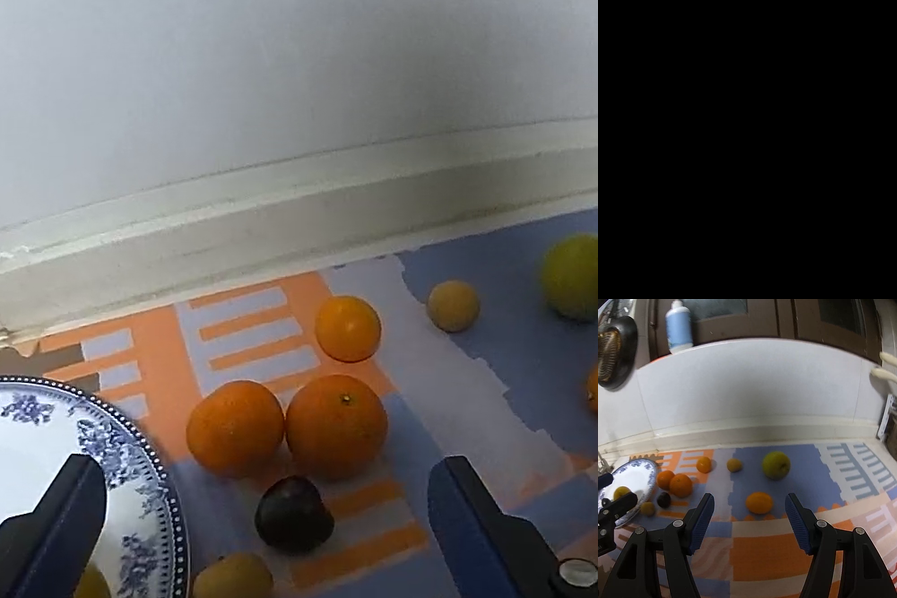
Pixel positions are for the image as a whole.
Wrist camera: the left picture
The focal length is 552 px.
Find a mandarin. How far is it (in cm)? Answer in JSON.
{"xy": [349, 328], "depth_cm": 25.7}
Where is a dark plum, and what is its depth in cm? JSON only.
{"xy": [293, 511], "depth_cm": 18.3}
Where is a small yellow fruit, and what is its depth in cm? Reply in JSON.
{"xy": [232, 590], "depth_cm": 16.0}
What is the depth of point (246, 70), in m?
0.28
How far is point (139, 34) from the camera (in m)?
0.25
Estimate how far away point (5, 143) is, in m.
0.26
